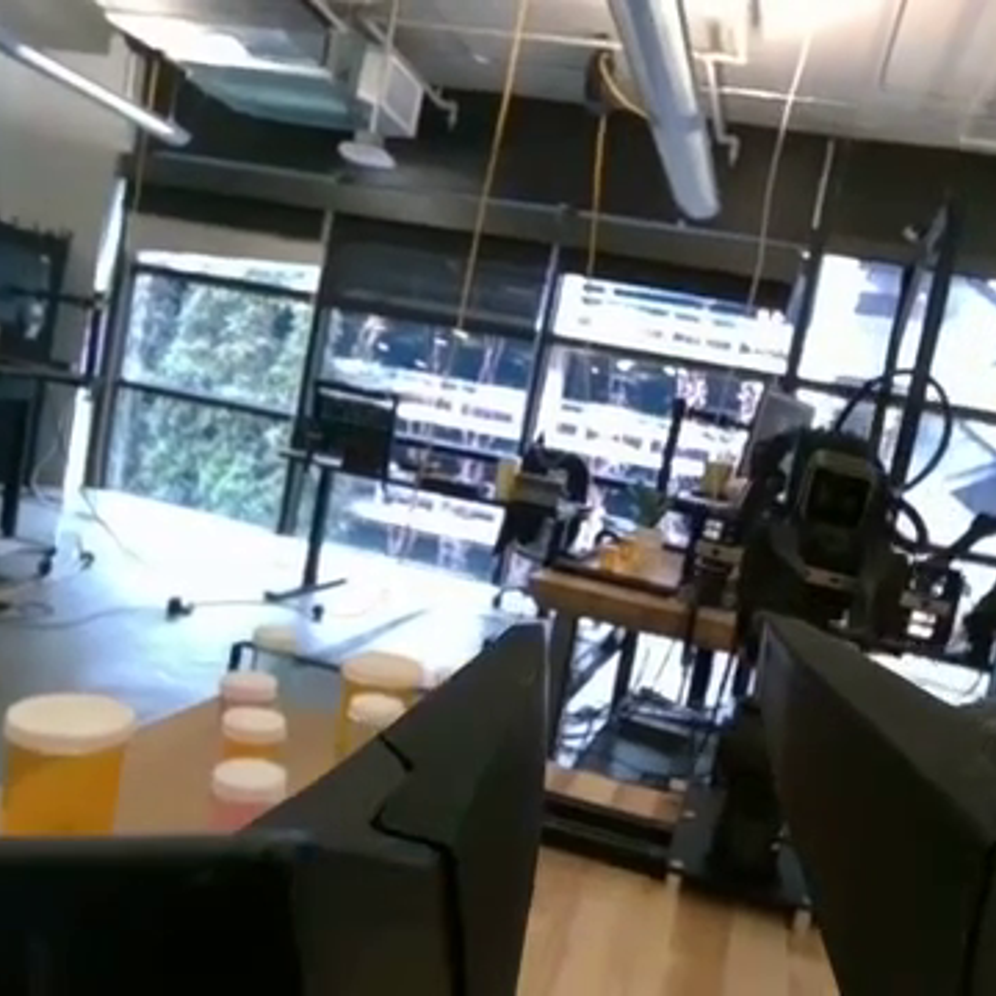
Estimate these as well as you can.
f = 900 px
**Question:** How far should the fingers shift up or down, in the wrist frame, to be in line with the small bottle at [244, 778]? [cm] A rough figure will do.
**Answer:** 16 cm down.

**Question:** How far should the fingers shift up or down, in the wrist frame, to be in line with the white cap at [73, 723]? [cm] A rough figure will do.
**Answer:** 14 cm down.

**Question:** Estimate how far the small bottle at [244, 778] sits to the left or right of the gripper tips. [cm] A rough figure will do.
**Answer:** 13 cm left.

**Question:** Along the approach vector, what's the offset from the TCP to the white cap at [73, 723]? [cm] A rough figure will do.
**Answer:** ~20 cm.

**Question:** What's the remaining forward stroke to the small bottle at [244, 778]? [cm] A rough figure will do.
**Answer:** ~19 cm.

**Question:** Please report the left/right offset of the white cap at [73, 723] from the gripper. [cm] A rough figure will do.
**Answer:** 20 cm left.

